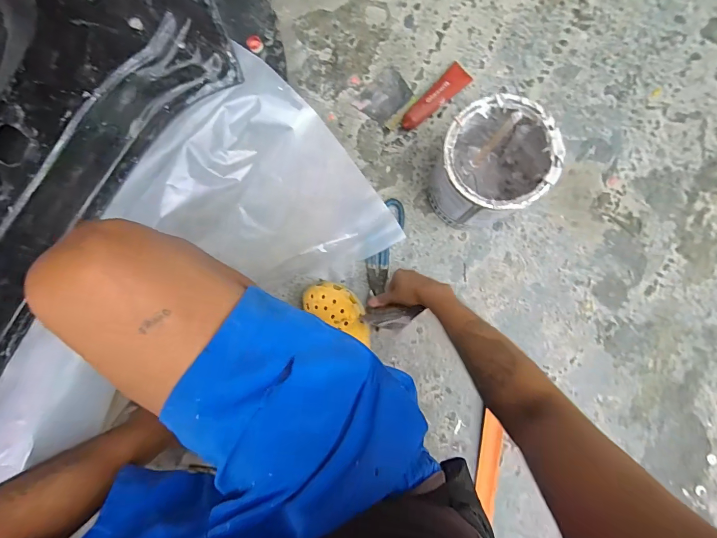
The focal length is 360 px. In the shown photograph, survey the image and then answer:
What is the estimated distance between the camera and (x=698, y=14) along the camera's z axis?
66.3 cm

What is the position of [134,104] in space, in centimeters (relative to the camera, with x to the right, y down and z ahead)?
(-28.8, -21.1, 46.9)

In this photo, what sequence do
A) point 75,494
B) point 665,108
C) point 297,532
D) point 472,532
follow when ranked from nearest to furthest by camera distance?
point 297,532
point 472,532
point 75,494
point 665,108

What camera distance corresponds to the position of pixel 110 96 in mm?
454

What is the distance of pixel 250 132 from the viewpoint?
0.501 m

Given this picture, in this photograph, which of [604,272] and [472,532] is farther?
[604,272]

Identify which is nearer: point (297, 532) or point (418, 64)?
point (297, 532)

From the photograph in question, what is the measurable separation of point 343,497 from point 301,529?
0.042 m

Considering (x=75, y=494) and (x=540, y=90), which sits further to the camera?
(x=540, y=90)

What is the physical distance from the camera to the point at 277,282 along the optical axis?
715 millimetres

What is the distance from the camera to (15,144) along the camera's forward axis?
44.0 cm

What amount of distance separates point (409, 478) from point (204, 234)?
41.1 cm

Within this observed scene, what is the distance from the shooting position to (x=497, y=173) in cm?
68.1

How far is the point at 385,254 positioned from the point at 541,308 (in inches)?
12.43

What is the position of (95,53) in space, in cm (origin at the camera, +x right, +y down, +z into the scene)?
(-31.8, -26.2, 44.2)

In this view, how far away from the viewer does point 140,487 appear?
468mm

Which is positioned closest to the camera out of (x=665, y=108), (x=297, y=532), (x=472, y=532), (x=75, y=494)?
(x=297, y=532)

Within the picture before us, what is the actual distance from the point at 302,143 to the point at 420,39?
395 millimetres

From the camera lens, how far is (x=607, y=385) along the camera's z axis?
0.684m

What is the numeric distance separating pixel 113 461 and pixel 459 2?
3.174 ft

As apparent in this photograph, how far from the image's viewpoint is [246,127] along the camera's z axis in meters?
0.496

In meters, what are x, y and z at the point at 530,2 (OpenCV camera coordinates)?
(0.336, -0.520, 0.693)

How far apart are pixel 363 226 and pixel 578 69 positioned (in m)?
0.512
